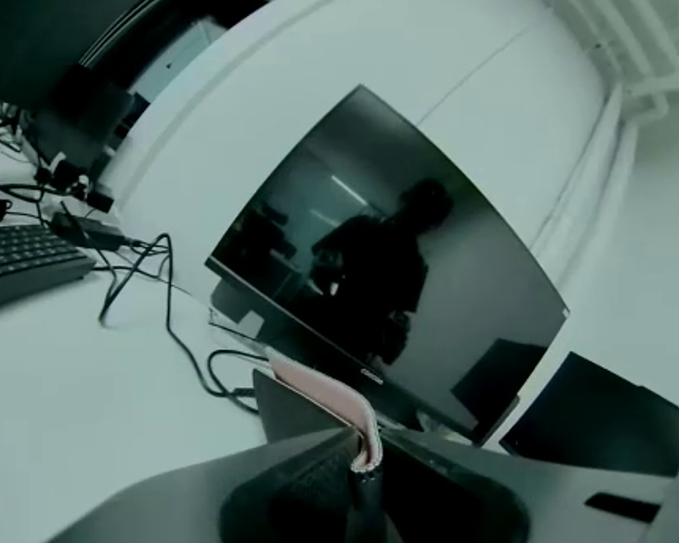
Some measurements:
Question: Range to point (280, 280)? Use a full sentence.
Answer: The camera's distance to point (280, 280) comes out to 34.0 cm.

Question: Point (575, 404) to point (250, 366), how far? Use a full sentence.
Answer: The distance separating point (575, 404) and point (250, 366) is roughly 72.3 cm.

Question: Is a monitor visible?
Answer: Yes

